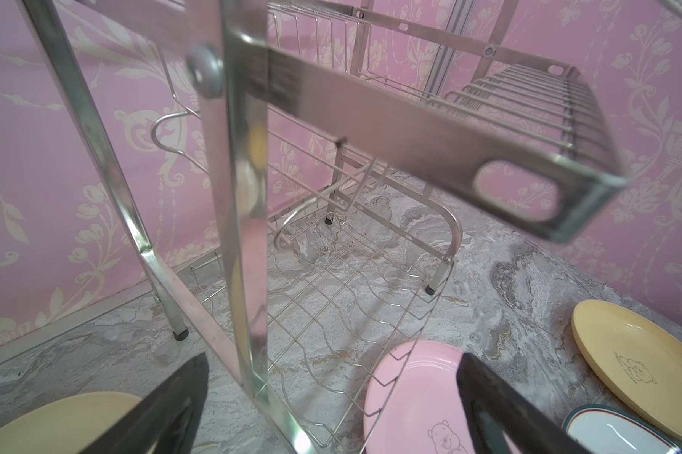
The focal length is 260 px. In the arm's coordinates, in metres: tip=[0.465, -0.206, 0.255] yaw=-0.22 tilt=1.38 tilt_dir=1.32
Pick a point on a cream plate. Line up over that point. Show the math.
Cream plate: pixel (59, 427)
Where the gripper would land: below the picture
Error right in the picture ≈ -0.216 m
Error up in the picture ≈ 0.038 m
Picture right, in the arm's axes = (cos(yaw), sin(yaw)) = (cos(-0.22), sin(-0.22)) = (0.976, -0.218)
Picture up, in the arm's axes = (-sin(yaw), cos(yaw)) = (0.218, 0.976)
Move = error right × picture right + error up × picture up = -0.216 × (0.976, -0.218) + 0.038 × (0.218, 0.976) = (-0.203, 0.084) m
New position = tip + move = (0.465, -0.206) + (-0.203, 0.084) = (0.262, -0.122) m
Length of the move = √((-0.203)² + 0.084²) = 0.220 m
Lined up already (within 0.02 m)? 0.220 ≥ 0.02, so no
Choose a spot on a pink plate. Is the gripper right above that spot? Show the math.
Pink plate: pixel (423, 424)
Where the gripper would land: below the picture
Error right in the picture ≈ 0.146 m
Error up in the picture ≈ 0.055 m
Picture right, in the arm's axes = (cos(yaw), sin(yaw)) = (cos(-0.22), sin(-0.22)) = (0.976, -0.218)
Picture up, in the arm's axes = (-sin(yaw), cos(yaw)) = (0.218, 0.976)
Move = error right × picture right + error up × picture up = 0.146 × (0.976, -0.218) + 0.055 × (0.218, 0.976) = (0.154, 0.022) m
New position = tip + move = (0.465, -0.206) + (0.154, 0.022) = (0.619, -0.184) m
Length of the move = √(0.154² + 0.022²) = 0.156 m
Lined up (within 0.02 m)? 0.156 ≥ 0.02, so no
